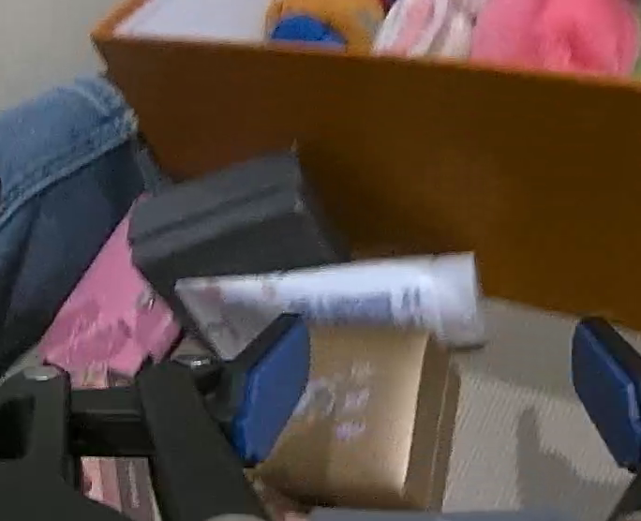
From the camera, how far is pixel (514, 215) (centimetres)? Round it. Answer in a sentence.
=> The camera is 23cm from pixel (514, 215).
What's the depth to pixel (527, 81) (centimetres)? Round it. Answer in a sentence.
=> It's roughly 18cm from the lens.
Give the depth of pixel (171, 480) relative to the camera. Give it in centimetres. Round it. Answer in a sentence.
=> I'd say 7cm.
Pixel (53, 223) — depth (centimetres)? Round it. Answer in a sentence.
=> I'd estimate 35cm.
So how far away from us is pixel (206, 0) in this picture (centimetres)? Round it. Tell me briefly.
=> Around 35cm.
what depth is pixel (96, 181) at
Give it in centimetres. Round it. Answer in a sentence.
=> That's 37cm.
